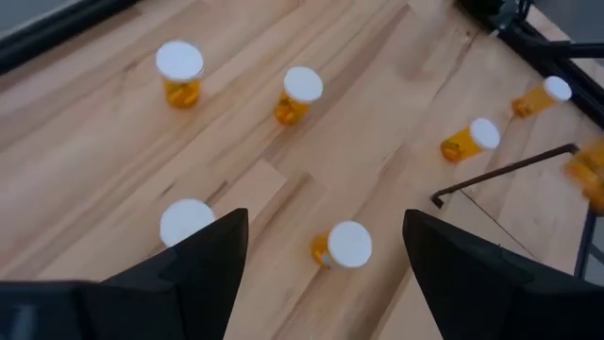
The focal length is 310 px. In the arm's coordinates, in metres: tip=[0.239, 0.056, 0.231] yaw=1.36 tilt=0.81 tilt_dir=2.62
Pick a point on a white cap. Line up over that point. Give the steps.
White cap: at (179, 59)
Where the gripper would land: (244, 279)
Gap right in the image ≈ -0.091 m
Gap up in the image ≈ 0.202 m
Image right, in the arm's axes = (cos(yaw), sin(yaw)) = (cos(1.36), sin(1.36)) = (0.209, 0.978)
Image up, in the arm's axes = (-sin(yaw), cos(yaw)) = (-0.978, 0.209)
Move = gap right × image right + gap up × image up = -0.091 × (0.209, 0.978) + 0.202 × (-0.978, 0.209) = (-0.217, -0.047) m
New position = tip + move = (0.239, 0.056) + (-0.217, -0.047) = (0.022, 0.009) m
Distance to move = √((-0.217)² + (-0.047)²) = 0.222 m
Lined up before moving (within 0.02 m)? 0.222 ≥ 0.02, so no
